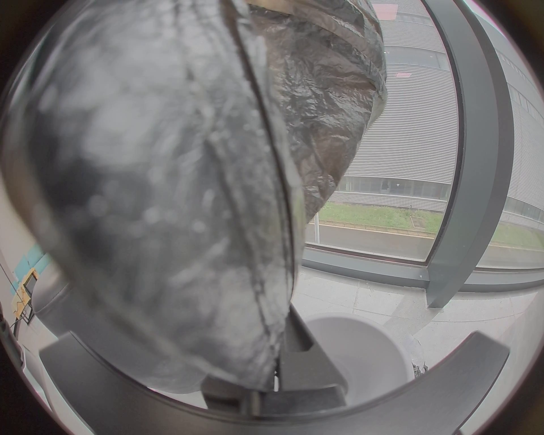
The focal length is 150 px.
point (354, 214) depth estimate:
18.7 inches
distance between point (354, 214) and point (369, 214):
2.2 inches
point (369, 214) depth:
17.7 inches
